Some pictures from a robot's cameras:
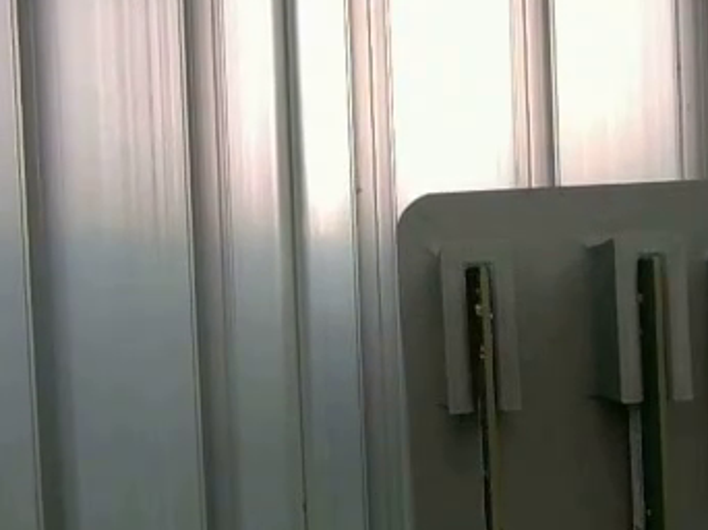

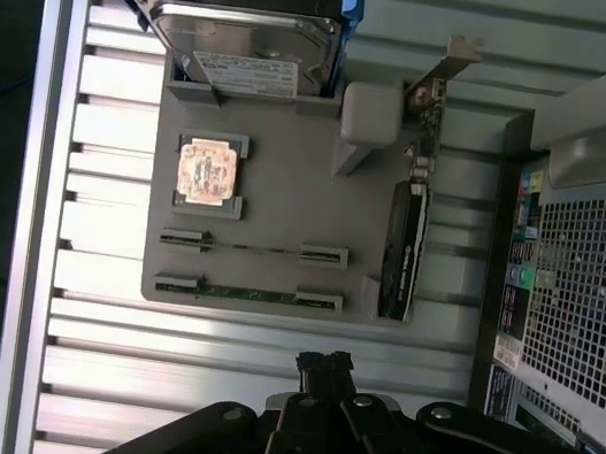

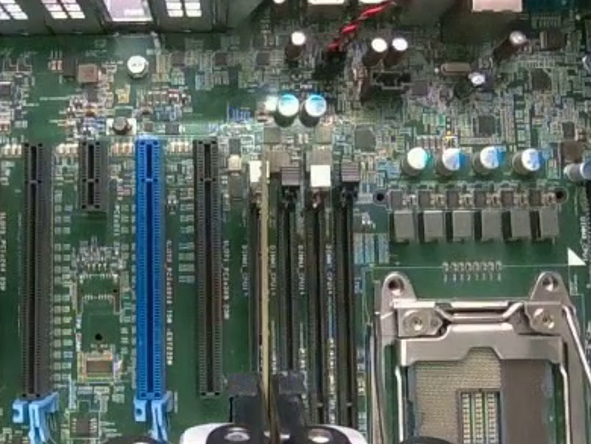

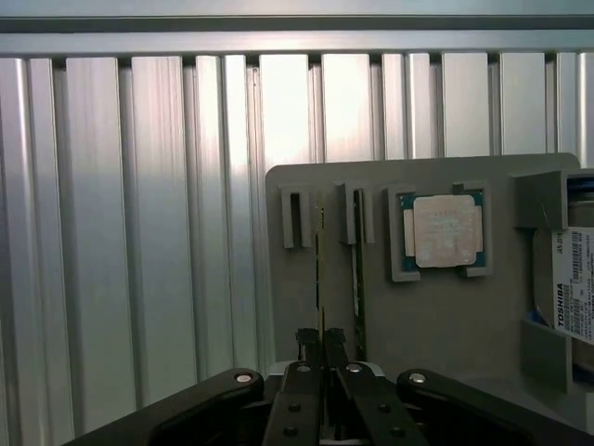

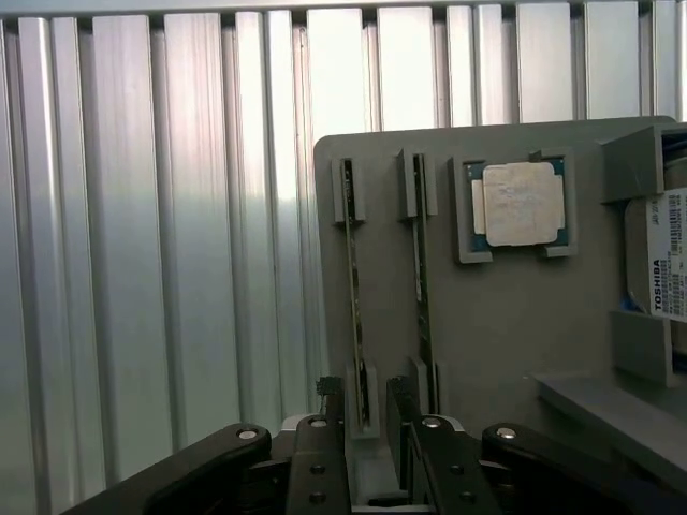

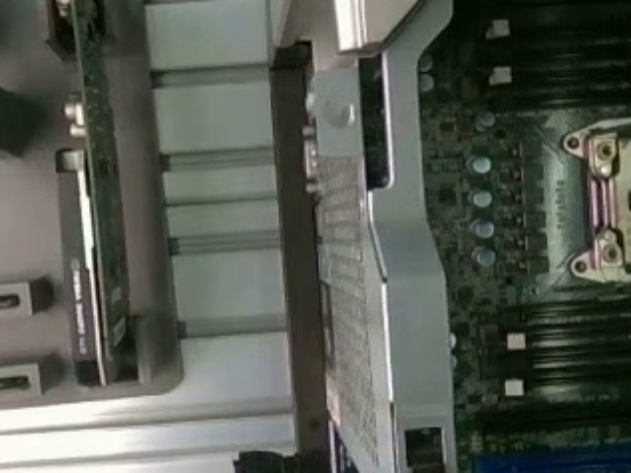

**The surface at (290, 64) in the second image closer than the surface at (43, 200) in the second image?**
Yep.

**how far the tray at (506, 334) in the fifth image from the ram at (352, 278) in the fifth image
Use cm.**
9.3 cm.

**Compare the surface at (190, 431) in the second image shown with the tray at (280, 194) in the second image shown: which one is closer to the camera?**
The surface at (190, 431) in the second image shown.

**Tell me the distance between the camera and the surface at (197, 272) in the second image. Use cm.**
35.9 cm.

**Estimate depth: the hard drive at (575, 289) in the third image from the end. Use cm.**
19.7 cm.

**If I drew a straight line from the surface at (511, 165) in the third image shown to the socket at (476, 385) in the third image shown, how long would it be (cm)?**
8.0 cm.

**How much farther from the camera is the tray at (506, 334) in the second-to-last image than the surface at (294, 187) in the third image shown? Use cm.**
3.5 cm.

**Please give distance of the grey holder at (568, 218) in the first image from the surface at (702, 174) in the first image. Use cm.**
3.7 cm.

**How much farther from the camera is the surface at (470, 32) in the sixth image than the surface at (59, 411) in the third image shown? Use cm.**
15.1 cm.

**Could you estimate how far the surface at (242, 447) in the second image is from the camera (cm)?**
9.7 cm.

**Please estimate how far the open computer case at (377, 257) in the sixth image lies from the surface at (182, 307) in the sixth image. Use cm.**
17.5 cm.

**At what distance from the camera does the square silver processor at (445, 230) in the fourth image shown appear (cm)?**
21.9 cm.

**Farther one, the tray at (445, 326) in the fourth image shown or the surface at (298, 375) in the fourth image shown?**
The tray at (445, 326) in the fourth image shown.

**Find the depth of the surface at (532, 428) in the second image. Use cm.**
31.9 cm.

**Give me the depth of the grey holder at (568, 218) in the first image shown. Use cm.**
19.0 cm.

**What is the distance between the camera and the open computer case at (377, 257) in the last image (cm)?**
21.3 cm.

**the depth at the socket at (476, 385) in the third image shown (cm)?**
21.9 cm.

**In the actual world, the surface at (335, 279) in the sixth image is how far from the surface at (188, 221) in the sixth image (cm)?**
9.7 cm.

